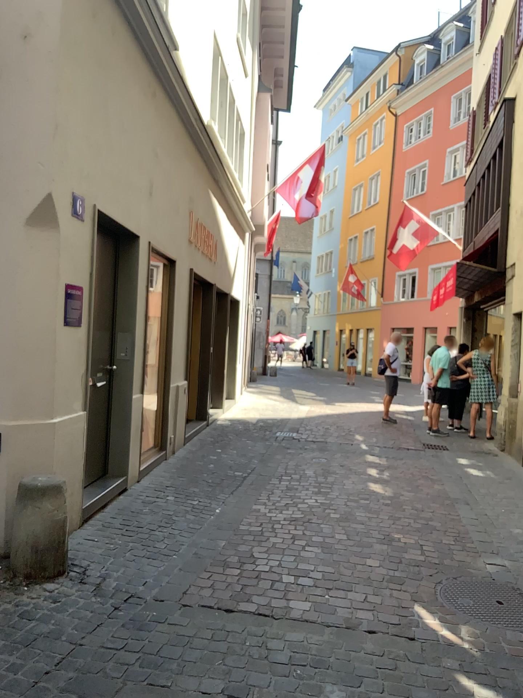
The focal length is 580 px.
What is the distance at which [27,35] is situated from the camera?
3.57m

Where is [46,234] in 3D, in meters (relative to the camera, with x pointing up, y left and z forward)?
(0.71, 1.37, 3.70)

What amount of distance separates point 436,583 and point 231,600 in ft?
4.34

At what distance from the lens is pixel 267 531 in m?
4.40

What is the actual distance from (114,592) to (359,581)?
57.5 inches

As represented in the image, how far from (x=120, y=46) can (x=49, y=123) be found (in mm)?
1422

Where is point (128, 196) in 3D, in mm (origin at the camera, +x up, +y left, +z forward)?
(1265, 1131, 4910)

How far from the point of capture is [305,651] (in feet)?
8.97

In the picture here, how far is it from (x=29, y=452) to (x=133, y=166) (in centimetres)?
260

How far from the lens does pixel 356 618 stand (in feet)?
10.1

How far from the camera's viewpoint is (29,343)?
3658 millimetres

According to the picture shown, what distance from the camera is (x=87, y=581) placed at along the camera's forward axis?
3357mm

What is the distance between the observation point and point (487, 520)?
5.00m

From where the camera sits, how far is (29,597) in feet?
10.2

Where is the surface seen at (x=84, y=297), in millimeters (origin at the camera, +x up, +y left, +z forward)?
(351, 1259, 4129)

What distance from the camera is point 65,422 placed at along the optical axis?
12.9 ft

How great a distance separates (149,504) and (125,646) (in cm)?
223

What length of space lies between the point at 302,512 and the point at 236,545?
1.01 metres
